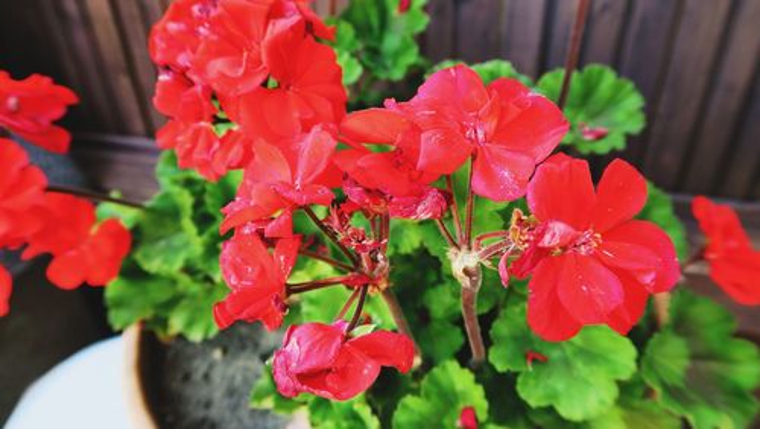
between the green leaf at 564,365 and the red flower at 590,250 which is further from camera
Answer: My answer is the green leaf.
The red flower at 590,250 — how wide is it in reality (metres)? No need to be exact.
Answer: Somewhere near 0.04 metres.
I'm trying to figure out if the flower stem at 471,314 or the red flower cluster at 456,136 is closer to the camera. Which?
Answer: The red flower cluster is the nearer one.
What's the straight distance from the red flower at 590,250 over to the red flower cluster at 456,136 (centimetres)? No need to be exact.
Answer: 5 centimetres
